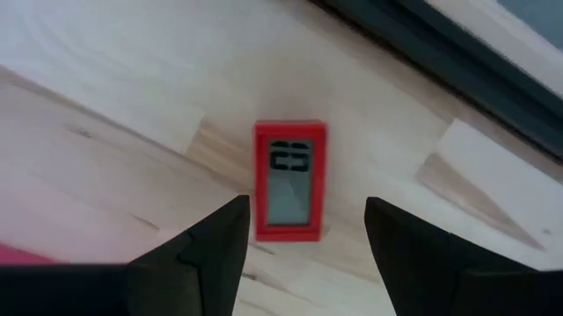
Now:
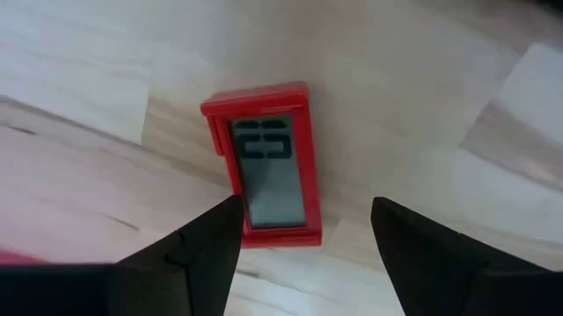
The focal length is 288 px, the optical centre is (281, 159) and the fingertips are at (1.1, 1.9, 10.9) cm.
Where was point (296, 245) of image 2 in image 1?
[299, 241]
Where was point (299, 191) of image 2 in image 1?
[308, 198]
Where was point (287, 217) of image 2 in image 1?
[295, 218]
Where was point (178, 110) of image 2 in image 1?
[221, 131]
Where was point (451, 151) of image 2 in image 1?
[408, 181]
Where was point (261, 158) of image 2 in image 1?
[286, 170]
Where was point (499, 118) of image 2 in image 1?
[437, 162]
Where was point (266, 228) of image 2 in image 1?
[278, 226]
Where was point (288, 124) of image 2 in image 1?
[310, 146]
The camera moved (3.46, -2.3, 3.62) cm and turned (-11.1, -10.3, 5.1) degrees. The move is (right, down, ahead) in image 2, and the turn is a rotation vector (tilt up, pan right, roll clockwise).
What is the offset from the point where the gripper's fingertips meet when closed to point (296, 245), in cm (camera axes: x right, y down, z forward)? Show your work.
In image 1: (299, 241)
Lens distortion: small
Corrected for the turn = (299, 241) rotated by (11.1, 10.3, -5.1) degrees = (355, 180)
Disparity in y = 180 - 245 = -65 px
Pixels from centre = 180 - 159 = 21 px
Depth = (focal length * move down - pixels from centre * move ahead) / disparity = (288 * (-2.3) - 21 * 3.62) / (-65) = (-662.4 - 76.02) / (-65) = -738.42 / (-65) = 11.4 cm
Right of the camera = (x - centre x) * depth / focal length = (296 - 281) * 11.4 / 288 = 0.6 cm
Down from the camera = (y - centre y) * depth / focal length = (245 - 159) * 11.4 / 288 = 3.4 cm
From the fingertips = (right, down, depth) - fingertips = (0.6, 3.4, 11.4) - (1.1, 1.9, 10.9) = (-0.5, 1.5, 0.5) cm
If I closed now, would that point be between the fingertips? maybe
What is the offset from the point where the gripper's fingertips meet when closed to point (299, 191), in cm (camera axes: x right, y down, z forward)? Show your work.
In image 1: (308, 198)
Lens distortion: small
Corrected for the turn = (308, 198) rotated by (11.1, 10.3, -5.1) degrees = (362, 137)
Disparity in x = 362 - 299 = 63 px
Pixels from centre = 362 - 281 = 81 px
Depth = (focal length * move right - pixels from centre * move ahead) / disparity = (288 * 3.46 - 81 * 3.62) / 63 = (996.48 - 293.22) / 63 = 703.26 / 63 = 11.2 cm
Right of the camera = (x - centre x) * depth / focal length = (299 - 281) * 11.2 / 288 = 0.7 cm
Down from the camera = (y - centre y) * depth / focal length = (191 - 159) * 11.2 / 288 = 1.2 cm
From the fingertips = (right, down, depth) - fingertips = (0.7, 1.2, 11.2) - (1.1, 1.9, 10.9) = (-0.4, -0.7, 0.3) cm
If I closed now, would that point be between the fingertips? yes
